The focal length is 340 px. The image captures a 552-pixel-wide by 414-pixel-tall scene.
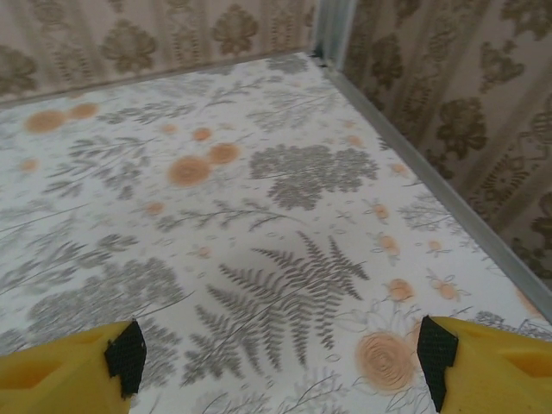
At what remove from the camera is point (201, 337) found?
0.776 ft

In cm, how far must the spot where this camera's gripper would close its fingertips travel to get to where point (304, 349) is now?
15.7

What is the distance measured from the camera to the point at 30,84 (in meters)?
0.401

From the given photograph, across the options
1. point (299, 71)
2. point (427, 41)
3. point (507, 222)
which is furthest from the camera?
point (299, 71)

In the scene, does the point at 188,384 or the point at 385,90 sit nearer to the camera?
the point at 188,384

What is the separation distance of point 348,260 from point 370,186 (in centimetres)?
8.9

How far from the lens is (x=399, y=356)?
0.235m

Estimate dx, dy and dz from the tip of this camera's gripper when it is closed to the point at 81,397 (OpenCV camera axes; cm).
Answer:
(-4.0, 0.2, -2.8)

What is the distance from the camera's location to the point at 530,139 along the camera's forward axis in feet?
0.971

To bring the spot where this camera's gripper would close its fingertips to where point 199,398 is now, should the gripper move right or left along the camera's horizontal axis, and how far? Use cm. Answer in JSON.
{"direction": "left", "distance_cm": 5.2}

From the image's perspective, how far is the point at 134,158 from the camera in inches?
13.37

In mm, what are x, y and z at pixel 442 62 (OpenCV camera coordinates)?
(175, -155, 358)

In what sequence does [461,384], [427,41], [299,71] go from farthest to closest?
[299,71]
[427,41]
[461,384]

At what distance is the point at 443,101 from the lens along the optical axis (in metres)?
0.371

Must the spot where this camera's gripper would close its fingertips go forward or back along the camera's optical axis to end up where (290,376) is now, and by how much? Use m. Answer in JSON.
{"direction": "forward", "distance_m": 0.131}

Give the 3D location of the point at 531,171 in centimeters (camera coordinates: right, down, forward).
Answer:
(23.1, -3.2, 30.3)

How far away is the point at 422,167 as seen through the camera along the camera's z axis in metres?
0.368

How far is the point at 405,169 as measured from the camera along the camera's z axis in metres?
0.349

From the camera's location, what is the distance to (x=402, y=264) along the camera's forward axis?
0.918 ft

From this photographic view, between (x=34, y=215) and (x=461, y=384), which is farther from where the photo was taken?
(x=34, y=215)

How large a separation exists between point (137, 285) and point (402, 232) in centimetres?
22.6

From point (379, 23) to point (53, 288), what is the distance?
459mm

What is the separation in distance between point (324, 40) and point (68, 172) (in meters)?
0.395

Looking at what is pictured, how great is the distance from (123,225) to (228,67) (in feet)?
0.867

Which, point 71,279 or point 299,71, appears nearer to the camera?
point 71,279

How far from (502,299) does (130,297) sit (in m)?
0.289

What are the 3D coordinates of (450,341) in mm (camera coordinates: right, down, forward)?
(40, 32, 78)
